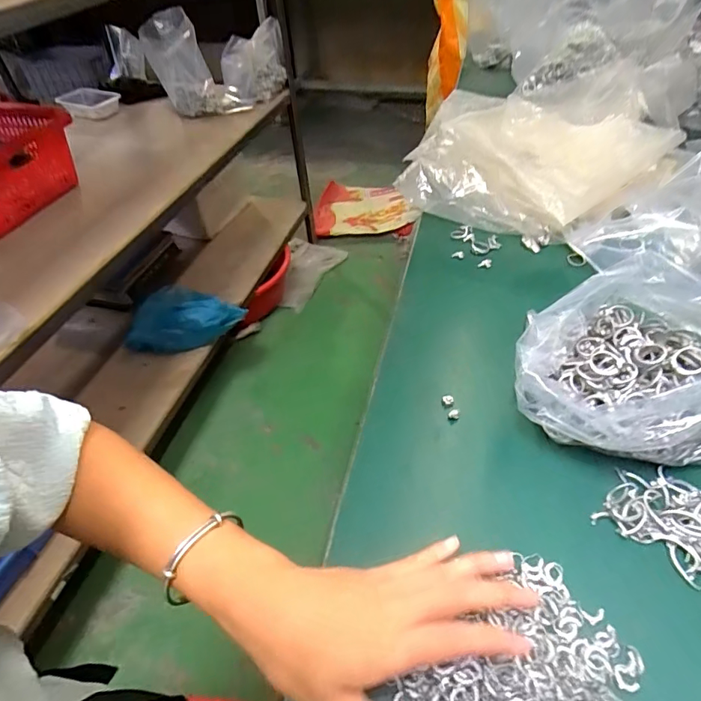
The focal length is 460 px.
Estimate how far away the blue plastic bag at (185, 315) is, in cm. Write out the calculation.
Opposite edges: (139, 306), (230, 329)
Real span ~ 24.0 cm
Span in pixels = sqrt((230 - 139)**2 + (329 - 306)**2) = 94 px
Distance from the camera = focal length * real span / span in pixels = 460 * 24.0 / 94 = 117.4 cm
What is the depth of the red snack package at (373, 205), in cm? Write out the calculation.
Opposite edges: (314, 219), (420, 213)
Real span ~ 42.4 cm
Span in pixels = sqrt((420 - 314)**2 + (219 - 213)**2) = 106 px
Distance from the camera = focal length * real span / span in pixels = 460 * 42.4 / 106 = 184.0 cm
